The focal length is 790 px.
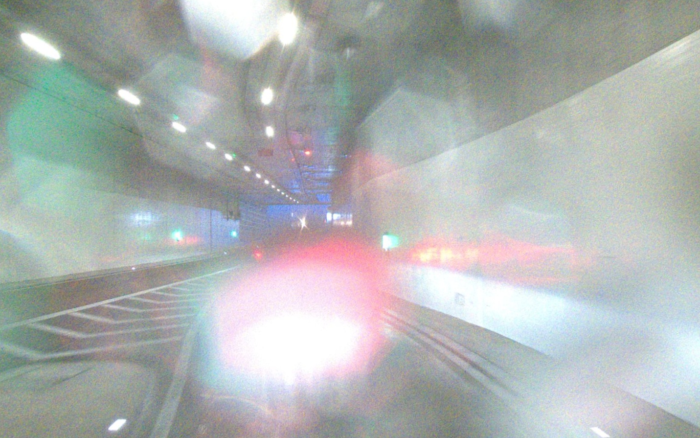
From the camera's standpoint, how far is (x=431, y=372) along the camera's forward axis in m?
9.13

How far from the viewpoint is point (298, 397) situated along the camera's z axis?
771 cm

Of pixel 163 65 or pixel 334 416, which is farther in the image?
pixel 163 65

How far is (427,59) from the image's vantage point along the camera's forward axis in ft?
55.1

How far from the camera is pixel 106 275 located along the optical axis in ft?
98.2

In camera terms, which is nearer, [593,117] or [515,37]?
[593,117]

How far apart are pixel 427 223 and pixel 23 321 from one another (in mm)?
8062

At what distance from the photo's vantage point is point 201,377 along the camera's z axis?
8841mm

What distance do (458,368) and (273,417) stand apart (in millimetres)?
3109

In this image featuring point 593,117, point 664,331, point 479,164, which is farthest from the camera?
point 479,164

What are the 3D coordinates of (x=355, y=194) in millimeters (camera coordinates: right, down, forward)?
(229, -881, 29334)

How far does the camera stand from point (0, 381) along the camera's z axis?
26.9ft

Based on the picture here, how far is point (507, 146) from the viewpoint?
38.7 feet

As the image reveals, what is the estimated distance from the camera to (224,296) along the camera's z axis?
67.2ft

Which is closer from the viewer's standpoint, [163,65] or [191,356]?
[191,356]

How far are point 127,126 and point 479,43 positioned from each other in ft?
55.1

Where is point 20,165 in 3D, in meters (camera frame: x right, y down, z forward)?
(-9.96, -1.55, 24.17)

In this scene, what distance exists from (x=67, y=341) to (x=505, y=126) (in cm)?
712

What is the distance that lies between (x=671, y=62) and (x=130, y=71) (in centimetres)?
1389

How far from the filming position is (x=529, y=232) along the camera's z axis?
10.8m

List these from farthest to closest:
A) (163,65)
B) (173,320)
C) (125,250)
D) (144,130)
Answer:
(125,250)
(144,130)
(163,65)
(173,320)

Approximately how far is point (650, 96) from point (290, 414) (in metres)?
4.24

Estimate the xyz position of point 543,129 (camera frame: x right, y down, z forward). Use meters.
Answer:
(2.52, -1.10, 10.25)
